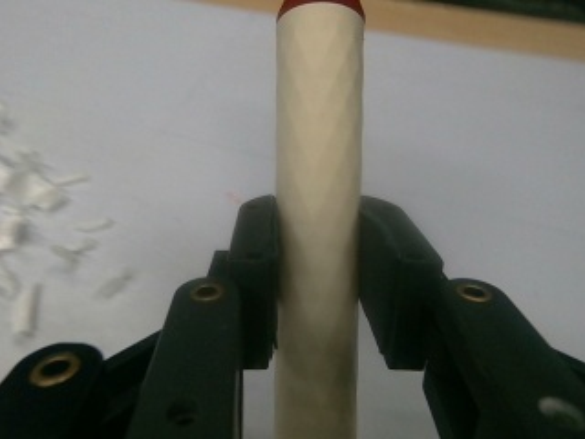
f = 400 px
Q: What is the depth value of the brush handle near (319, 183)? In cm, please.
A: 9.0
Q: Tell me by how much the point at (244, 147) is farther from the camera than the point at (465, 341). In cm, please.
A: 16.9
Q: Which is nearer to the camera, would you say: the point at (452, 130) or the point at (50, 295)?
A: point at (50, 295)
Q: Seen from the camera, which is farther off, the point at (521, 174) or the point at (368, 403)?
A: point at (521, 174)
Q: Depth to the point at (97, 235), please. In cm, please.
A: 19.4
